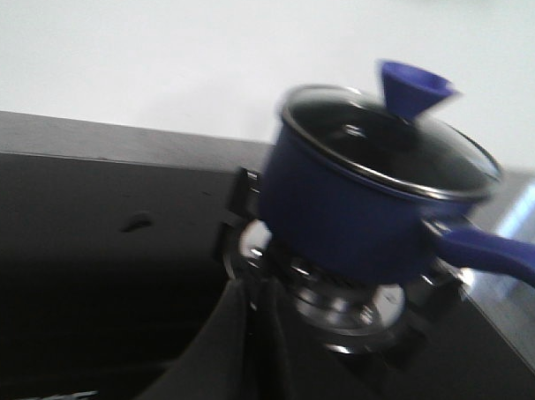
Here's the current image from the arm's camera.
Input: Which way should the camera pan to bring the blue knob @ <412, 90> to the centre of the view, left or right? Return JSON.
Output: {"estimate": "right"}
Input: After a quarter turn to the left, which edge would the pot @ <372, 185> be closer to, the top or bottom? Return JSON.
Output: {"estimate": "top"}
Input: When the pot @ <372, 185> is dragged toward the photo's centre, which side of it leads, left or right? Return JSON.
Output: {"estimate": "left"}
